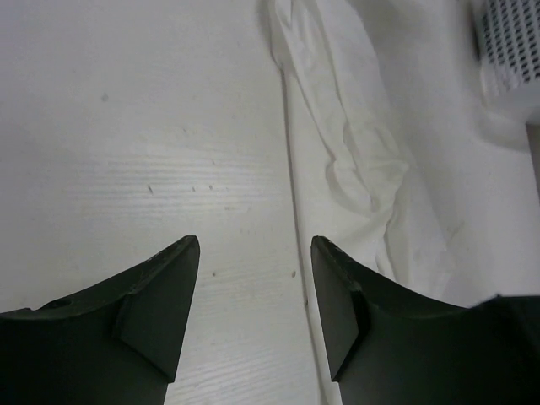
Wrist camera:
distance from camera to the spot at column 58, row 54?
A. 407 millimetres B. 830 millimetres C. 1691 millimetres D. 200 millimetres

D

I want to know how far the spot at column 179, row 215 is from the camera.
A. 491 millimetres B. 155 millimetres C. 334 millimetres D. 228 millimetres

D

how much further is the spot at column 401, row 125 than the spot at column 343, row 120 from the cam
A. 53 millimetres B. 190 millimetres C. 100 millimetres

A

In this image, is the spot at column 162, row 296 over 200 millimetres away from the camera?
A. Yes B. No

B

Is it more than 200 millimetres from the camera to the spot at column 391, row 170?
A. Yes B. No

A

